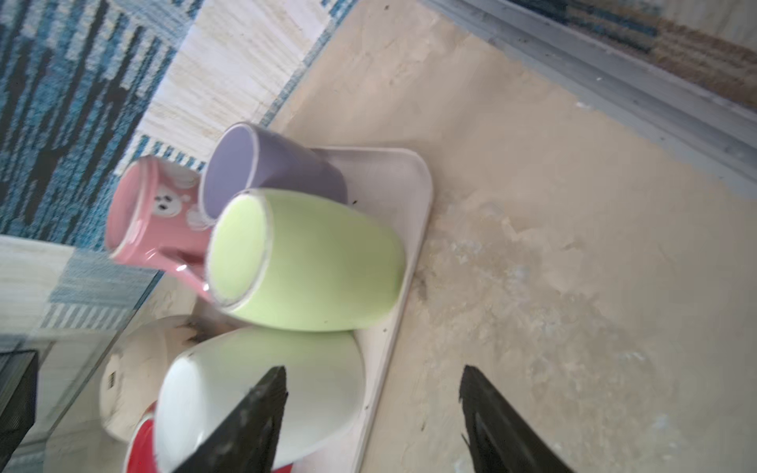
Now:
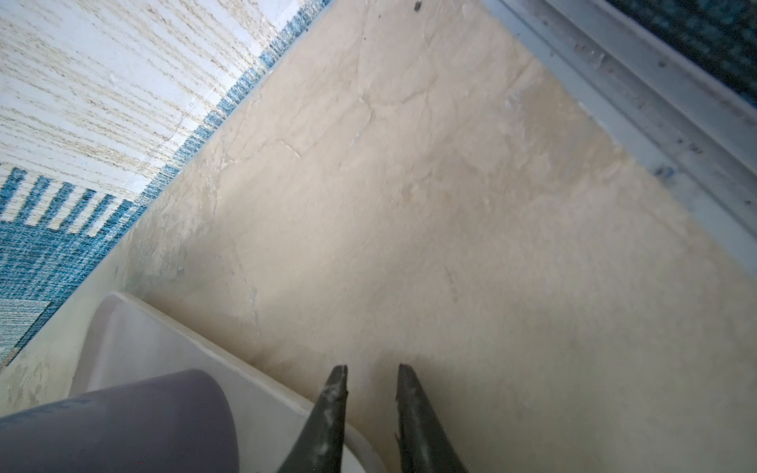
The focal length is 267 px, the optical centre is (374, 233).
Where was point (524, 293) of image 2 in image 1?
[442, 94]
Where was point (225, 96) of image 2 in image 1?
[283, 88]
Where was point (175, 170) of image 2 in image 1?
hidden
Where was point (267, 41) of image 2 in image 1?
[307, 50]
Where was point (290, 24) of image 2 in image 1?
[319, 38]
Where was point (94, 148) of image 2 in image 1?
[210, 130]
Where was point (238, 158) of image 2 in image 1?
[300, 110]
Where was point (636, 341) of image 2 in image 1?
[479, 90]
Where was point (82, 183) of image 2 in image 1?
[199, 156]
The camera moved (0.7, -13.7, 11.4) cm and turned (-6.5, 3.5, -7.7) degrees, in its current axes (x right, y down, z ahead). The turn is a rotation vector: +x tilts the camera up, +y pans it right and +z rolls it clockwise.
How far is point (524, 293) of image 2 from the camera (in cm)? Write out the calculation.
In image 1: (442, 94)
Lens distortion: small, but non-square pixels can throw off triangulation
Depth by eye ≈ 8.8 cm
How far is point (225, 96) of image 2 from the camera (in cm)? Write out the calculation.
In image 1: (283, 88)
Lens distortion: small, but non-square pixels can throw off triangulation
Depth by eye ≈ 22.3 cm
